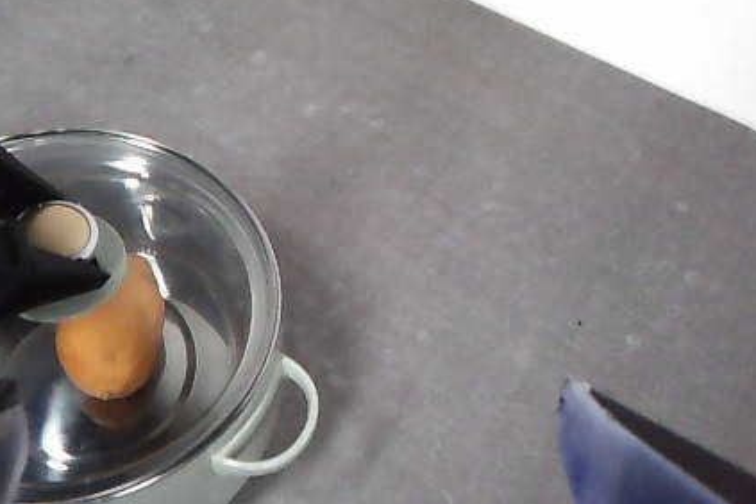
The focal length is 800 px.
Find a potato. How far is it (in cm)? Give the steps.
Position in the image: (109, 331)
Opposite edges: (72, 383), (161, 298)
Apparent size = √((161 − 72)² + (383 − 298)²) = 123 px
Actual size ≈ 7.3 cm
Depth = focal length × actual size / apparent size = 800 × 7.3 / 123 = 47.5 cm
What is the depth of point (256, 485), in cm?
53.5
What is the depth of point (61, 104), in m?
0.71
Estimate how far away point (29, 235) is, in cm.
39.3
